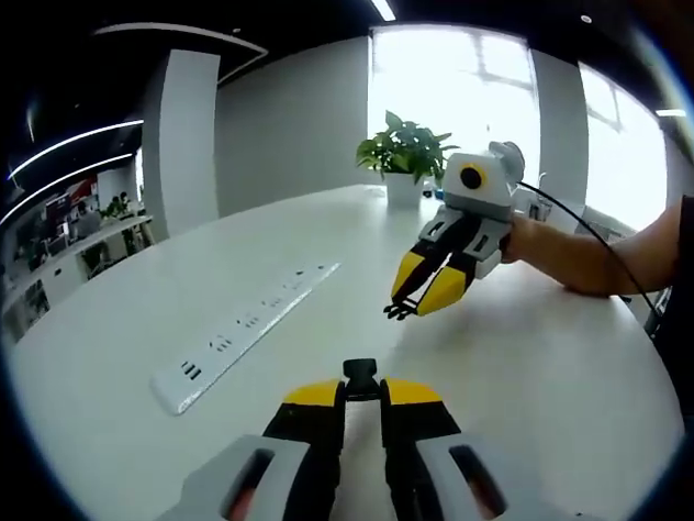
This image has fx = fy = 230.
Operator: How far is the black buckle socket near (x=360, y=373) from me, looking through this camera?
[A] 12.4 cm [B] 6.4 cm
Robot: A
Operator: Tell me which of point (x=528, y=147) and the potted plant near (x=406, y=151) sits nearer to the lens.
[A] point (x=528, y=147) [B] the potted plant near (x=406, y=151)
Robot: B
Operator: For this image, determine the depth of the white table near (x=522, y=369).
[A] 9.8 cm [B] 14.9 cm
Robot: B
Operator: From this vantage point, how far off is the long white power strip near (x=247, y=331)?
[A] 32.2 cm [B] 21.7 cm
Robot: B
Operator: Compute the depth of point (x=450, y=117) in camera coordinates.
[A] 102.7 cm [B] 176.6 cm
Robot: B
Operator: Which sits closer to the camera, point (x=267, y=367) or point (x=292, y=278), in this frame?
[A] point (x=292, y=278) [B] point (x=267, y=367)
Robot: B
